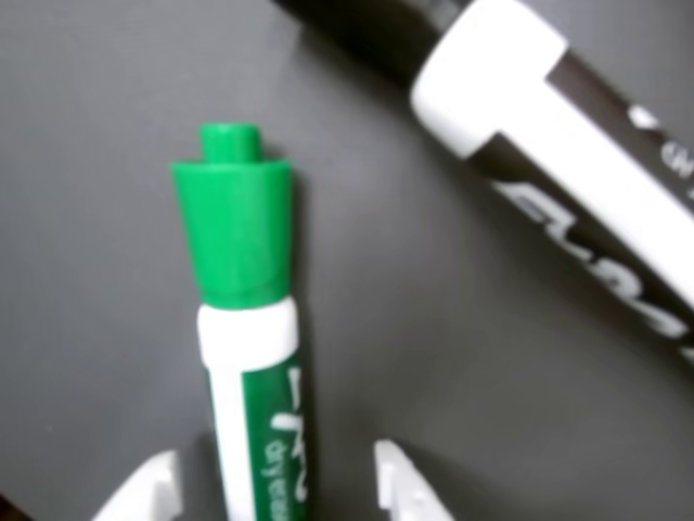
the green marker at pixel column 247, row 326–the surface at column 356, row 443 distance (meters):
0.049
viewer distance to the surface at column 356, row 443 (meters):
0.096
depth to the green marker at pixel column 247, row 326 (meters):
0.067
the surface at column 40, row 218 distance from the surface at column 117, row 450 (meters):
0.074
farther of the surface at column 117, row 450 and the surface at column 40, row 218:
surface at column 117, row 450
the surface at column 333, row 475 z distance from camera (meters):
0.101
the surface at column 184, row 134 z distance from camera (meters):
0.080
the surface at column 63, row 80 depth (from camera) (meters):
0.083
